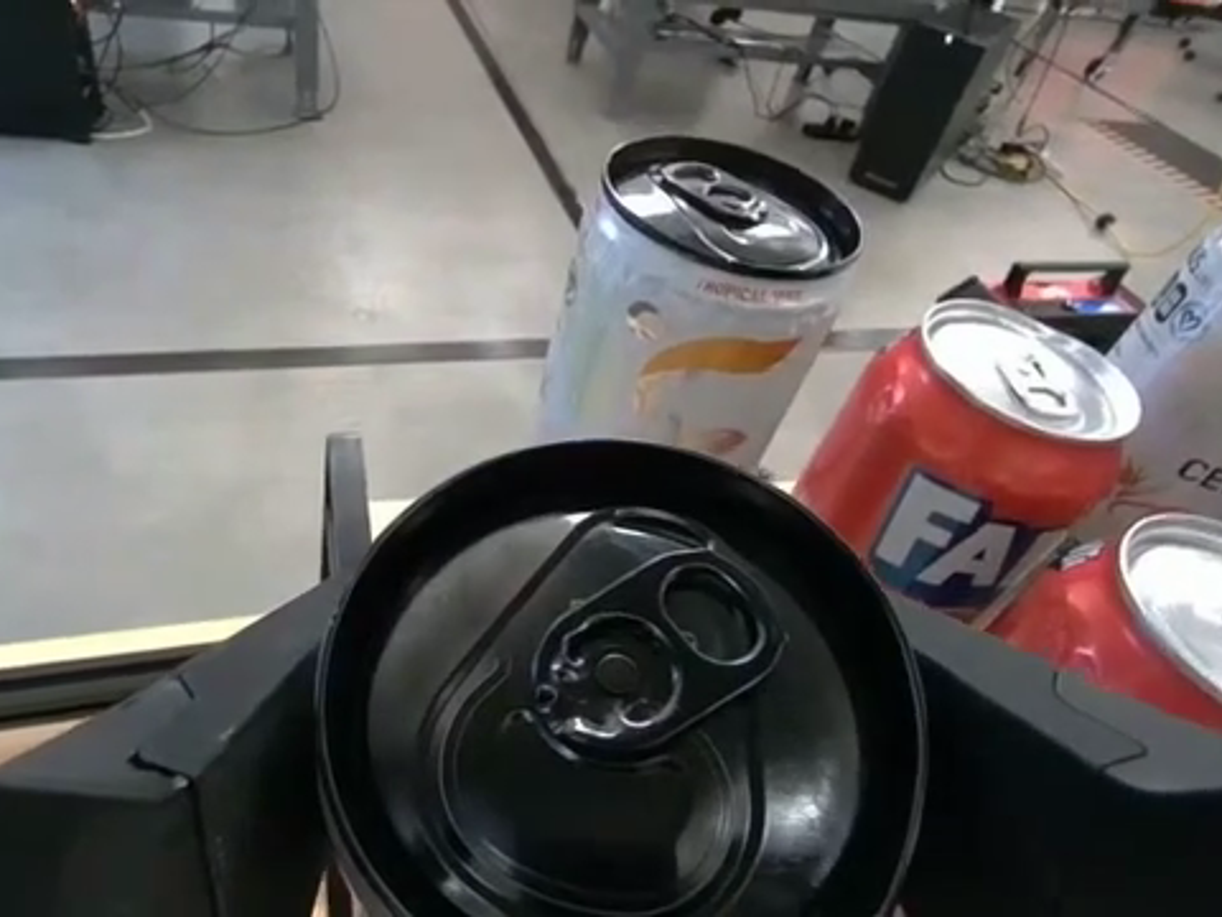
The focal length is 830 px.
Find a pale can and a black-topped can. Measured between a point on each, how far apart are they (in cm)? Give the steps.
Pale can: at (691, 291), depth ≈ 15.2 cm
Black-topped can: at (619, 689), depth ≈ 7.5 cm
Gap across the image ≈ 5.7 cm
Depth gap = 15.2 − 7.5 = 7.7 cm
Total distance = √(gap across the image² + depth gap²) = √(5.7² + 7.7²) = 9.6 cm
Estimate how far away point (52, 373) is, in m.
1.724
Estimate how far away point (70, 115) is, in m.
2.373
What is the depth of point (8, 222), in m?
2.071
